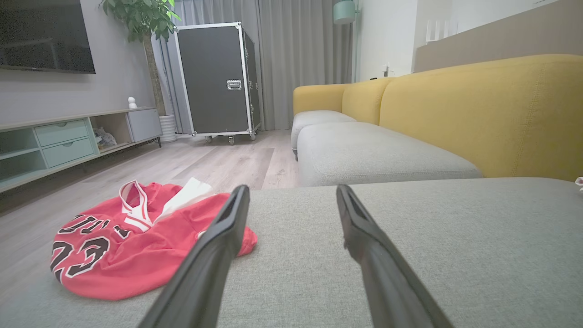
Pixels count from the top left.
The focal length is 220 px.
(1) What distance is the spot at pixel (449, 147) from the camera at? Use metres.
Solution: 0.897 metres
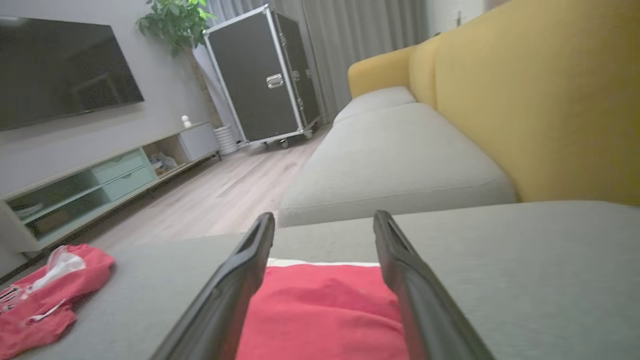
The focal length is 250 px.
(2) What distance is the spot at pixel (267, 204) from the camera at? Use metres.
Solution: 1.522 metres
